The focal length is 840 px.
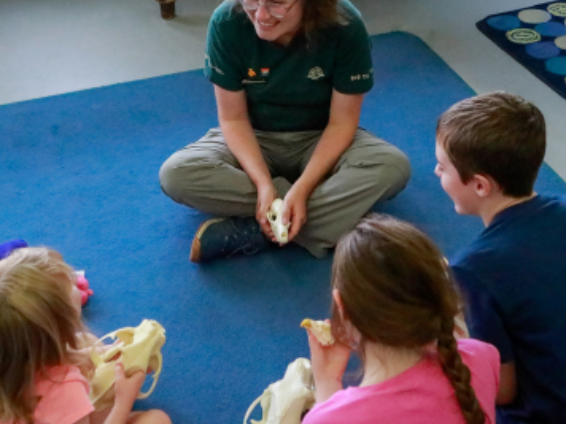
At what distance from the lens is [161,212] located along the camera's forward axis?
2390mm

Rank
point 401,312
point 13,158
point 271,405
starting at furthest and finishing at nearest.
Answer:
1. point 13,158
2. point 271,405
3. point 401,312

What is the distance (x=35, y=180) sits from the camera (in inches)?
98.7

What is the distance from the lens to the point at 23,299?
4.23 ft

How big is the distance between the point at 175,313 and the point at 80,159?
0.76 meters

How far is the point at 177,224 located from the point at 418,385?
1.25 metres

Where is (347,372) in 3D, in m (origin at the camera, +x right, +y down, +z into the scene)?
(0.14, 0.35, 1.90)

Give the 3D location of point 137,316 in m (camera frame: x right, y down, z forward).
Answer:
(-0.36, 0.26, 2.06)

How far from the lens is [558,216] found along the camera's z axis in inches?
54.4

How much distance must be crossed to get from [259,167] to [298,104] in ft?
0.68

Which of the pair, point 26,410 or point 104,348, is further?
point 104,348

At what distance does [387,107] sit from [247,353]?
1127mm

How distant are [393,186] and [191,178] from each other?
20.8 inches

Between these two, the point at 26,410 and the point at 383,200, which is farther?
the point at 383,200

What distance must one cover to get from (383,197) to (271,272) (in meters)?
0.36

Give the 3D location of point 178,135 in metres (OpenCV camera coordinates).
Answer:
(-0.33, -0.24, 2.67)

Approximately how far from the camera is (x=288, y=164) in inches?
91.5

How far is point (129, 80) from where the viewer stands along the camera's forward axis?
2.97 m

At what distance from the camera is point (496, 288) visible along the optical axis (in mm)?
1378

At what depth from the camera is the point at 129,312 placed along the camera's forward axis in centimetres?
207

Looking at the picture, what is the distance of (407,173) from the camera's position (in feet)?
7.42

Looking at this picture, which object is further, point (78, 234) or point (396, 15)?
point (396, 15)

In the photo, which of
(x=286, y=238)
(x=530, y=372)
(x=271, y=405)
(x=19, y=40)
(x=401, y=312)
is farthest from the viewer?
(x=19, y=40)
